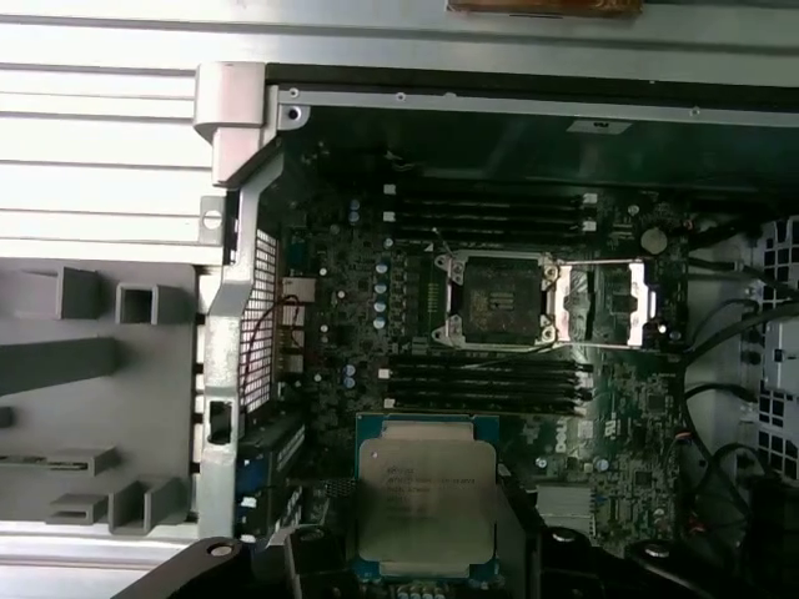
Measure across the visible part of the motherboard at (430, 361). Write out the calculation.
True size ≈ 29.7 cm
Endpoints: (284, 354), (678, 374)
Apparent size = sqrt((678 - 284)^2 + (374 - 354)^2) = 395 px
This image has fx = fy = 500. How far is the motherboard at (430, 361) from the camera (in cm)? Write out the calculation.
Depth = focal length * true size / apparent size = 500 * 29.7 / 395 = 37.6 cm
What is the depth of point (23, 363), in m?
0.290
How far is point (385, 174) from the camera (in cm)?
36.5
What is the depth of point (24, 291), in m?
0.382
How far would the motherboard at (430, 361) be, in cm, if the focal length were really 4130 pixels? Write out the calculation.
Depth = focal length * true size / apparent size = 4130 * 29.7 / 395 = 310.5 cm
